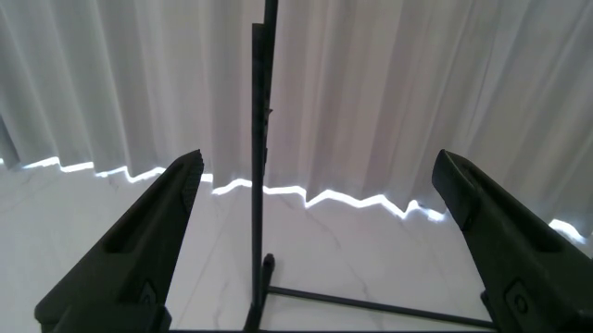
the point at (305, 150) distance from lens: 1.30m
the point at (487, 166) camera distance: 1.24m
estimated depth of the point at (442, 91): 1.11m
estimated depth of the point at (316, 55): 1.11m
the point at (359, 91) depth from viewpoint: 1.16m
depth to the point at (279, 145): 1.32m
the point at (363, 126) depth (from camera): 1.22m
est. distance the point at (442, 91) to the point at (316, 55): 0.48m
